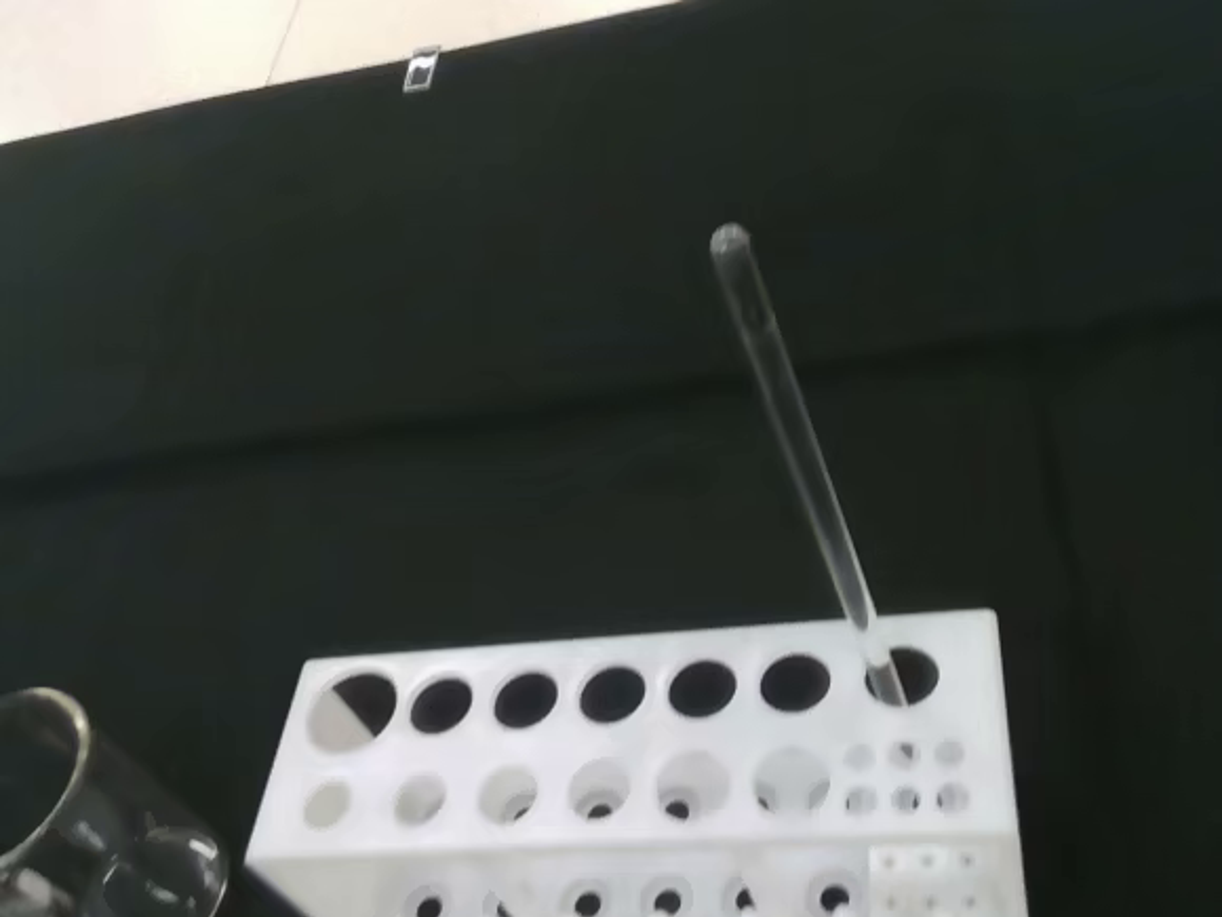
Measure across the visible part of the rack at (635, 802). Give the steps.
Physical span ≈ 22.7 cm
Opposite edges: (249, 864), (1014, 809)
Apparent span = sqrt((1014 - 249)^2 + (864 - 809)^2) = 767 px
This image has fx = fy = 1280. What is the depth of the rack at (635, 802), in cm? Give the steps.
Depth = focal length * physical span / apparent span = 1280 * 22.7 / 767 = 37.9 cm
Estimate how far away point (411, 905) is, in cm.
46.5
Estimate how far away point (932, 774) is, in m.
0.35
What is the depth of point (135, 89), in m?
2.44
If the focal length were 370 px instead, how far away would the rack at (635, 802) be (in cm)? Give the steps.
Depth = focal length * physical span / apparent span = 370 * 22.7 / 767 = 11.0 cm
